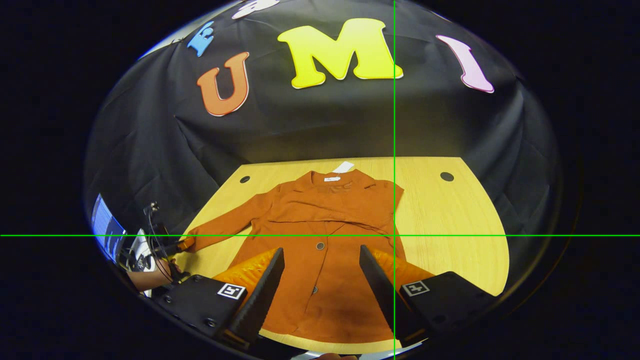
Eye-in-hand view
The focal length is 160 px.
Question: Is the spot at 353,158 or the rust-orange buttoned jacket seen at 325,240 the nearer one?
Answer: the rust-orange buttoned jacket seen at 325,240

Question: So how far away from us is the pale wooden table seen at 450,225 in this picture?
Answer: 0.309 metres

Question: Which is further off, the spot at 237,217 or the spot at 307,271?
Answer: the spot at 237,217

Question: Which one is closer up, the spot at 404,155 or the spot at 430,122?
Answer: the spot at 430,122

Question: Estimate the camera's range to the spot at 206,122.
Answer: 0.568 metres

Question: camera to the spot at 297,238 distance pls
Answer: 0.381 metres

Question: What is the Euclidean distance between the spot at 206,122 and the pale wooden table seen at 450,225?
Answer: 1.038 metres

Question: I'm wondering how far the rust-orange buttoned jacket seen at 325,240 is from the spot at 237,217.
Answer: 0.319 metres

